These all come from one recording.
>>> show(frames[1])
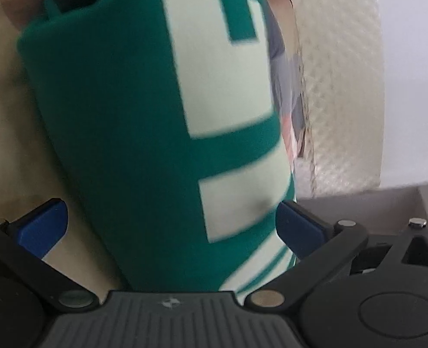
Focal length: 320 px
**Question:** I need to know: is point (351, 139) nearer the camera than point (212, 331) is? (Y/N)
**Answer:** N

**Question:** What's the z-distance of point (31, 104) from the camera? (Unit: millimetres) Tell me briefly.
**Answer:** Point (31, 104) appears at a camera distance of 151 millimeters.

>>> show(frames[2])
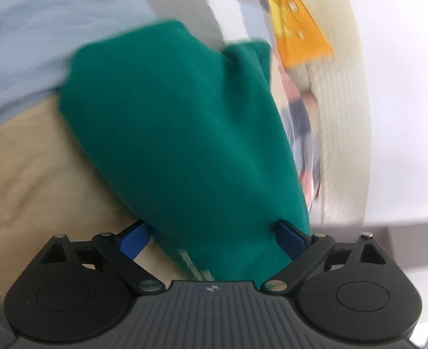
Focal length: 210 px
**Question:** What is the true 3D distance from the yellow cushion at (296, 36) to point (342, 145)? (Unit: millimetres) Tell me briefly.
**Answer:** From the yellow cushion at (296, 36) to point (342, 145) it is 714 millimeters.

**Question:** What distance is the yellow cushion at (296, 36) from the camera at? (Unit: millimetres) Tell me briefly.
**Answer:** The depth of the yellow cushion at (296, 36) is 810 millimeters.

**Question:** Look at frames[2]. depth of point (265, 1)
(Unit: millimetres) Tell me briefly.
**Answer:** Along the camera's viewing axis, point (265, 1) is 645 millimeters out.

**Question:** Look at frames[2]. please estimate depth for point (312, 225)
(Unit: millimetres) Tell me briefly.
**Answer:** Point (312, 225) appears at a camera distance of 1500 millimeters.

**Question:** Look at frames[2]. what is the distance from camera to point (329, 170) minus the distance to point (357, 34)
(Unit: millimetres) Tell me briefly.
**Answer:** Taking point (357, 34) as the reference, point (329, 170) is farther away by 445 millimeters.

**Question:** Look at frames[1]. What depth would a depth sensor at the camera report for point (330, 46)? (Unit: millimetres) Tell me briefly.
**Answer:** The camera sees point (330, 46) at a depth of 1110 millimeters.

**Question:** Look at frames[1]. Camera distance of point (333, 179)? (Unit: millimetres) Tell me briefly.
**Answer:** Point (333, 179) appears at a camera distance of 1497 millimeters.

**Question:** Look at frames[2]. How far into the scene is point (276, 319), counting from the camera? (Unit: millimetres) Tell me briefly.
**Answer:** The camera sees point (276, 319) at a depth of 46 millimeters.

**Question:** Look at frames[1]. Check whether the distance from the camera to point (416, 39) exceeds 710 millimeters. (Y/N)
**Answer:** Y

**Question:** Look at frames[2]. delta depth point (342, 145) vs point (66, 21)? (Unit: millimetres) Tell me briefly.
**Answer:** Compared with point (66, 21), point (342, 145) is farther from the lens by 1054 millimeters.

